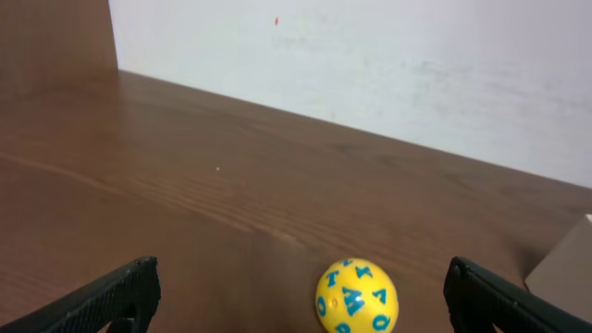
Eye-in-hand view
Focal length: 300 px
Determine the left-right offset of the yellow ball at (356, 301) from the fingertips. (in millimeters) 42 mm to the right
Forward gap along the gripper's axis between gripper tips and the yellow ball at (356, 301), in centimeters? Approx. 8 cm
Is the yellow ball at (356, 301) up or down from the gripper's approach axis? Down
